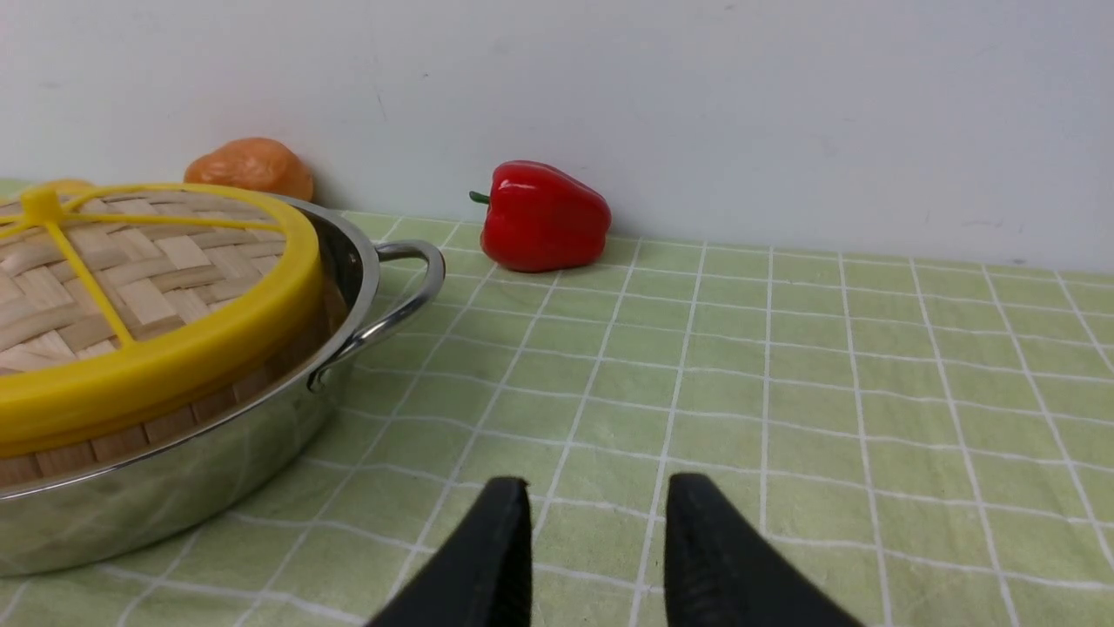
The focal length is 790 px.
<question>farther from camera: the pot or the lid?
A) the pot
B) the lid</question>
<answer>B</answer>
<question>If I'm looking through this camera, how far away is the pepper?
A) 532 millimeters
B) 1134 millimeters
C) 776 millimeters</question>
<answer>A</answer>
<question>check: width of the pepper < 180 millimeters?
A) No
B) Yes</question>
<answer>B</answer>
